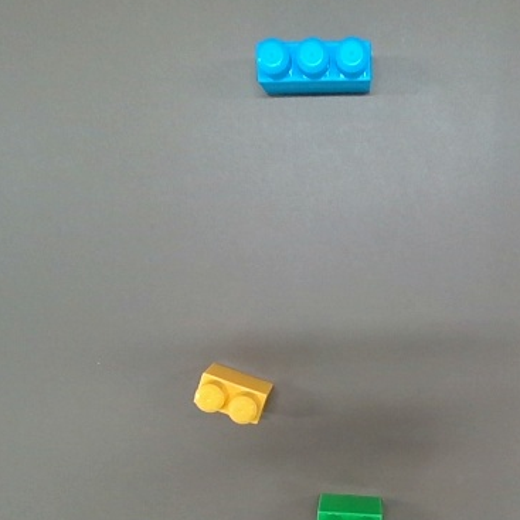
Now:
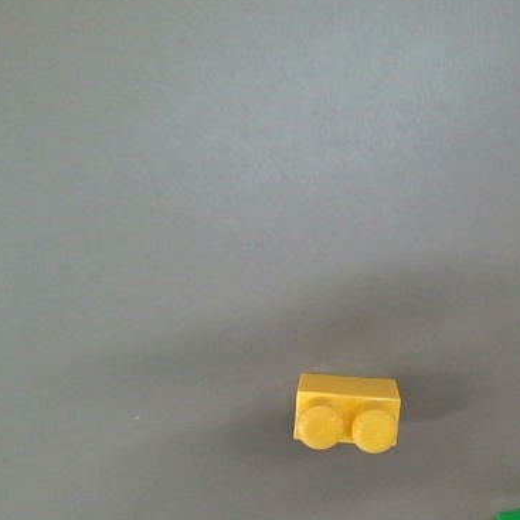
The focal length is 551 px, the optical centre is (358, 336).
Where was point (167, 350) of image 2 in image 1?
[131, 324]
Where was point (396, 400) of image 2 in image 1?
[264, 395]
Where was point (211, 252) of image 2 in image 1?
[175, 271]
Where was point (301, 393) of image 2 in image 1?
[205, 374]
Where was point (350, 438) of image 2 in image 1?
[226, 410]
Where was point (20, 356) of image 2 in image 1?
[35, 302]
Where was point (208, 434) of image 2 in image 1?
[142, 386]
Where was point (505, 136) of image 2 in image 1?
[378, 249]
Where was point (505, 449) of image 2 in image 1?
[335, 450]
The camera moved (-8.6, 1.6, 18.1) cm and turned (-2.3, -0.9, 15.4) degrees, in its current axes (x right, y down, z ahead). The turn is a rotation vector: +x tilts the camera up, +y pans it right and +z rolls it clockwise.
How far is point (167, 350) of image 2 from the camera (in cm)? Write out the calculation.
Same point in image 1: (131, 324)
Lens distortion: small
Corrected for the turn = (131, 324) rotated by (2.3, 0.9, -15.4) degrees = (143, 361)
Parallax in x = 143 - 167 = -24 px
Pixels from centre = 143 - 358 = -215 px
Depth = (focal length * move right - pixels from centre * move ahead) / parallax = (551 * (-8.6) - (-215) * 18.1) / (-24) = (-4738.6 - (-3891.5)) / (-24) = -847.1 / (-24) = 35.3 cm
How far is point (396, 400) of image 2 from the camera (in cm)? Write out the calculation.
Same point in image 1: (264, 395)
Lens distortion: small
Corrected for the turn = (264, 395) rotated by (2.3, 0.9, -15.4) degrees = (289, 394)
Parallax in x = 289 - 396 = -107 px
Pixels from centre = 289 - 358 = -69 px
Depth = (focal length * move right - pixels from centre * move ahead) / parallax = (551 * (-8.6) - (-69) * 18.1) / (-107) = (-4738.6 - (-1248.9)) / (-107) = -3489.7 / (-107) = 32.6 cm
